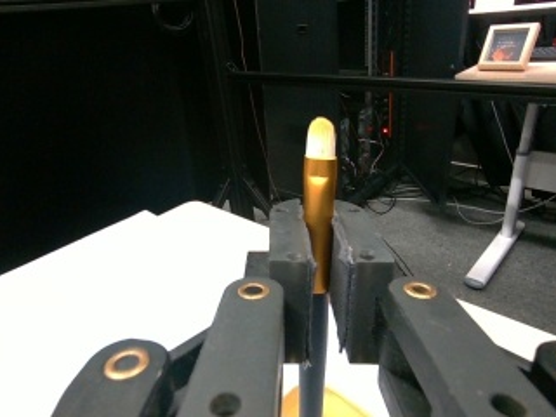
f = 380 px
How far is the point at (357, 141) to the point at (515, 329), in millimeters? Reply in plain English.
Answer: distance from the point at (357, 141) to the point at (515, 329) is roughly 1596 mm
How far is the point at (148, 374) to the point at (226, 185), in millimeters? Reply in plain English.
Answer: distance from the point at (148, 374) to the point at (226, 185) is roughly 1639 mm
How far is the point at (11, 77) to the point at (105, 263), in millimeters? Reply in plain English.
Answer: distance from the point at (11, 77) to the point at (105, 263) is roughly 850 mm
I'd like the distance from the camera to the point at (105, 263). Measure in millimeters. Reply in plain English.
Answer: The point at (105, 263) has a depth from the camera of 546 mm.
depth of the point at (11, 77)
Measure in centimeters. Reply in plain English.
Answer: The point at (11, 77) sits 106.3 cm from the camera.
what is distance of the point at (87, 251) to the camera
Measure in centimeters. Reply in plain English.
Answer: In this image, the depth of the point at (87, 251) is roughly 58.1 cm.
